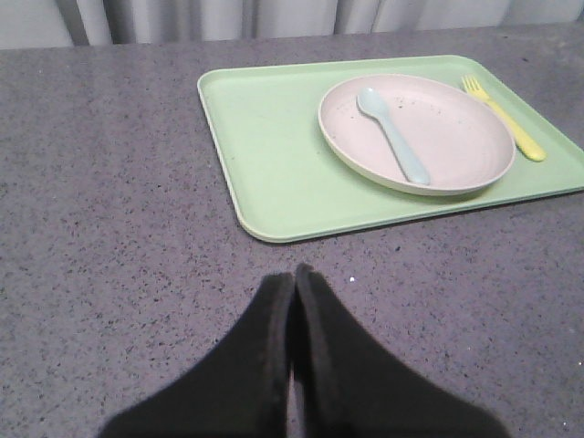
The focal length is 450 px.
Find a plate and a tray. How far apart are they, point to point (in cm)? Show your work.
Plate: pixel (459, 139), depth ≈ 48.3 cm
Tray: pixel (293, 191), depth ≈ 40.8 cm
Gap across the image ≈ 18.7 cm
Depth gap = 48.3 - 40.8 = 7.5 cm
Distance = √(gap across the image² + depth gap²) = √(18.7² + 7.5²) = 20.1 cm
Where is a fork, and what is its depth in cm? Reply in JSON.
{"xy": [526, 143], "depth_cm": 48.4}
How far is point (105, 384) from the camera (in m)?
0.274
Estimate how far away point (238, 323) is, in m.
0.091
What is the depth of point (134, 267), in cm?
33.5
